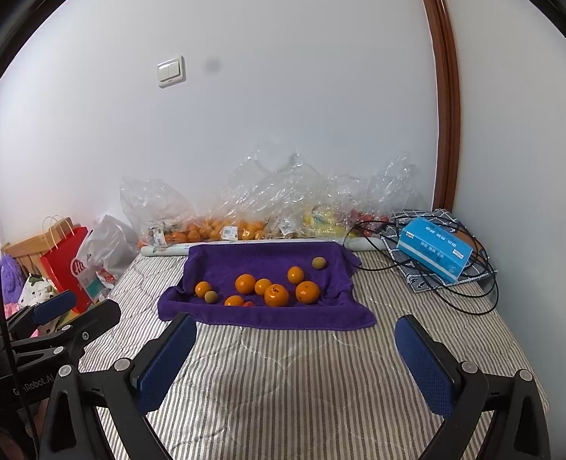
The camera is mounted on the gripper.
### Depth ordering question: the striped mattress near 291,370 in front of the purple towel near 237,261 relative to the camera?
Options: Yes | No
Yes

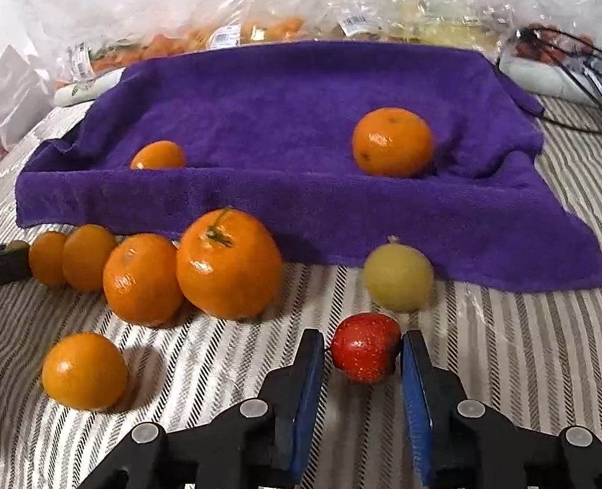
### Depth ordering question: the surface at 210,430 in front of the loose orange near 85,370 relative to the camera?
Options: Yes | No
Yes

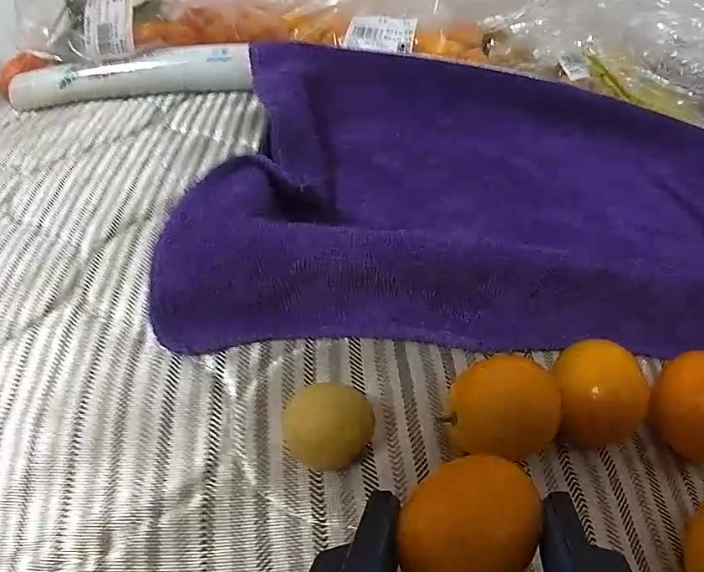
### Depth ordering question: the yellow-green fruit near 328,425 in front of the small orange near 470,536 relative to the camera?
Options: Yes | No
No

